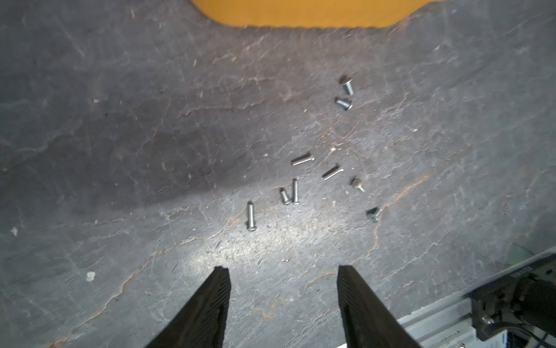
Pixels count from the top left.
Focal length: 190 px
[request] Say how far the tool tip is from the short screw at (252,227).
Options: 2.3 in | 3.5 in | 5.4 in
[reply] 3.5 in
